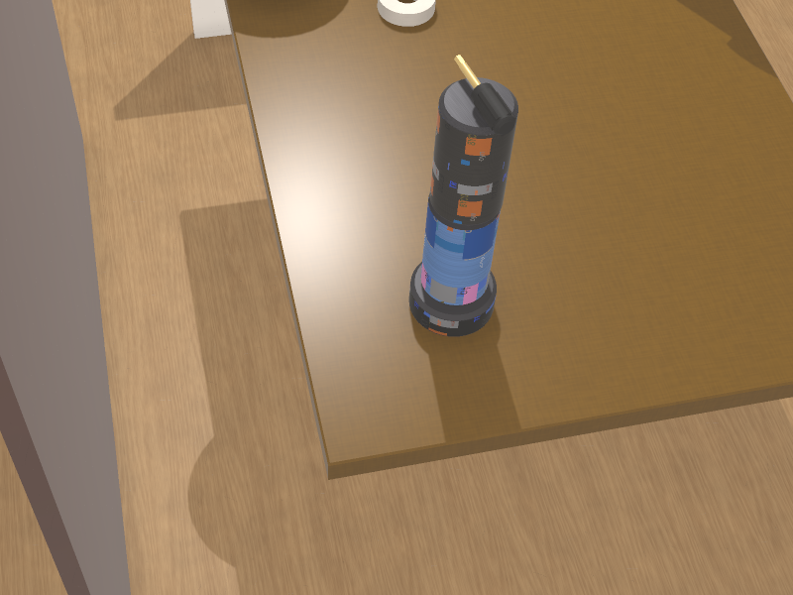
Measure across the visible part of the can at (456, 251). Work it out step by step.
Actual span ≈ 6.4 cm
Opposite edges: (423, 246), (491, 258)
Span in the image = √((491 − 423)² + (258 − 246)²) = 69 px
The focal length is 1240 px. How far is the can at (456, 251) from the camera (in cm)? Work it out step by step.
Distance = focal length × actual span ÷ span in the image = 1240 × 6.4 ÷ 69 = 115.0 cm
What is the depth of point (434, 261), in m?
1.153
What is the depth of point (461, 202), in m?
1.070
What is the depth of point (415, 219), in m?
1.306
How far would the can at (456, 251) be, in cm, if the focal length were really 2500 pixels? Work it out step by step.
Distance = focal length × actual span ÷ span in the image = 2500 × 6.4 ÷ 69 = 231.9 cm
